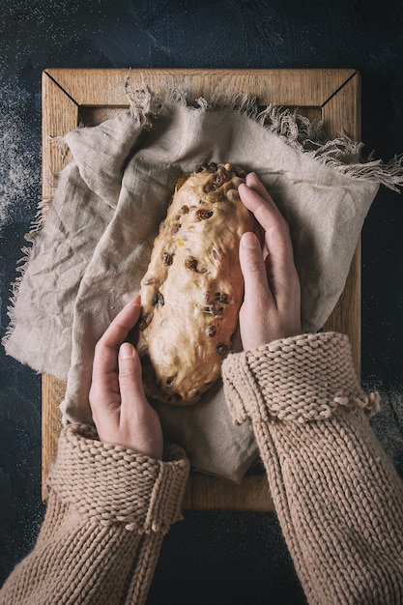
| the beige knit cuff at (294, 379) major axis length | 0.11 metres |
| breadth of the wooden cutting board at (259, 84) | 0.31 metres |
